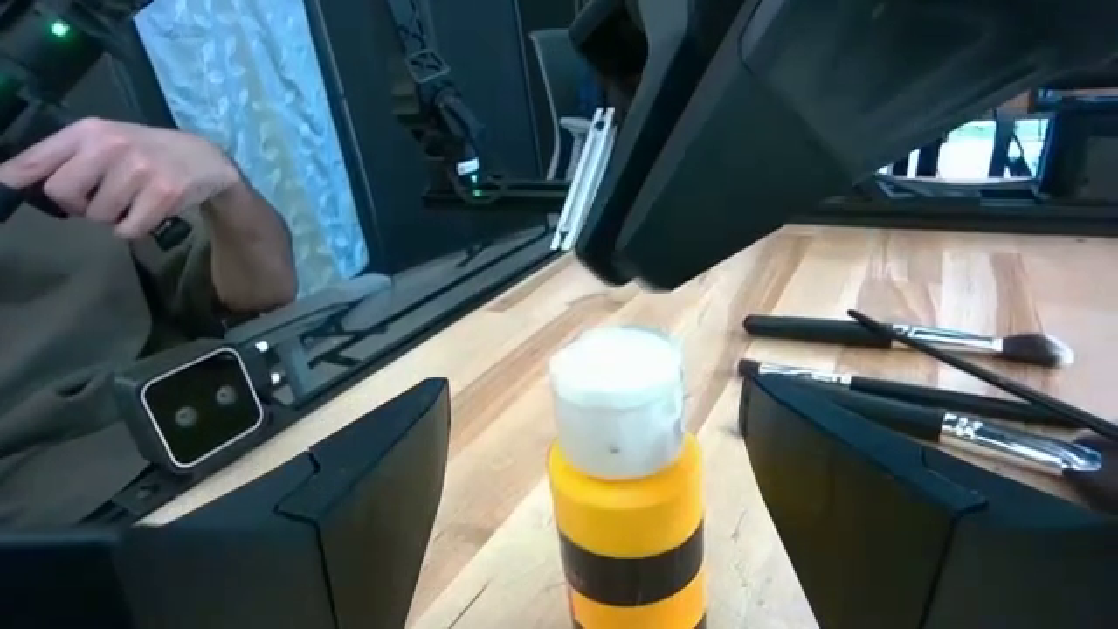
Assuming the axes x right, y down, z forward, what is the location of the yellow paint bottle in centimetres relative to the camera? (1.3, 2.7, 10.6)
